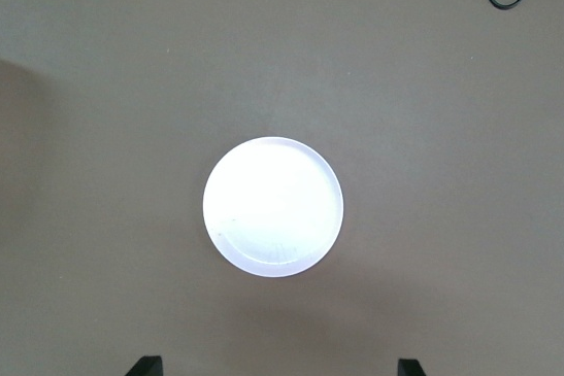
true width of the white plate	7.3 in
